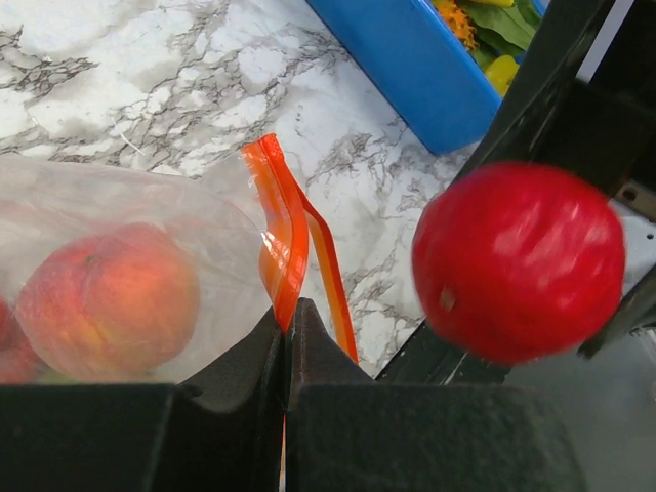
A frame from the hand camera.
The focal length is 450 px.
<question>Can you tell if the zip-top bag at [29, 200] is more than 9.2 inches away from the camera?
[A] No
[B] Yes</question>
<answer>[B]</answer>
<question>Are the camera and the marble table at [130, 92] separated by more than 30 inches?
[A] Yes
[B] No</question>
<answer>[B]</answer>
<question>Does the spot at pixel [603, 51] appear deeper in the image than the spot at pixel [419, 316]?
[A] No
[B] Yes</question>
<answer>[A]</answer>
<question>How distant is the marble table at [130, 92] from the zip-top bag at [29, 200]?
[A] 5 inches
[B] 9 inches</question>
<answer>[A]</answer>
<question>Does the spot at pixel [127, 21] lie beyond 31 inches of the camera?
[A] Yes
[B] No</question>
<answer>[B]</answer>
